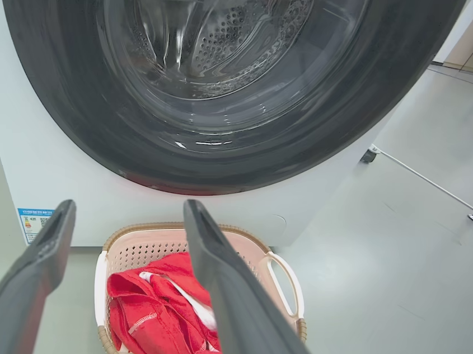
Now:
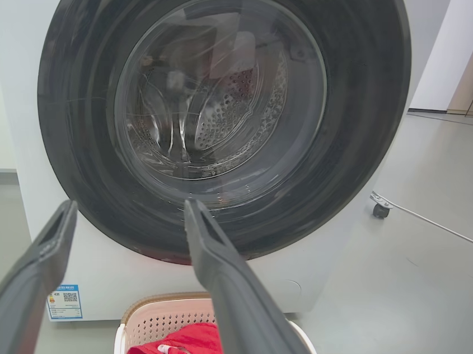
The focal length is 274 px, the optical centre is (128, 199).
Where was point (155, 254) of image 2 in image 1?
[143, 180]
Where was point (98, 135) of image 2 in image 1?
[83, 24]
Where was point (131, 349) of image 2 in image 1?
[112, 276]
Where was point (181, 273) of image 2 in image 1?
[168, 201]
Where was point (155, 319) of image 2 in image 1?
[138, 247]
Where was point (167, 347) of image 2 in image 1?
[149, 274]
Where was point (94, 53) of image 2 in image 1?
out of view
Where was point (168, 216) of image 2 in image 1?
[160, 136]
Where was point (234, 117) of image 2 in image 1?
[252, 18]
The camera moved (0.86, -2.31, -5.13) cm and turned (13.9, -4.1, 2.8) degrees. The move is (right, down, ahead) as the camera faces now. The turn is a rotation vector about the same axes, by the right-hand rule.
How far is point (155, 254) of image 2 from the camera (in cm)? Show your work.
Match in image 1: (143, 180)
Lens distortion: small
Without the rotation = (143, 180) rotated by (-13.9, 4.1, -2.8) degrees = (164, 246)
Parallax in x = 164 − 155 = 9 px, too small to triangulate
Estimated depth ≈ 46.5 cm
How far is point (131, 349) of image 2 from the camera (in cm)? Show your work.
Match in image 1: (112, 276)
Lens distortion: small
Without the rotation = (112, 276) rotated by (-13.9, 4.1, -2.8) degrees = (137, 355)
Parallax in x = 137 − 131 = 6 px, too small to triangulate
Estimated depth ≈ 45.5 cm
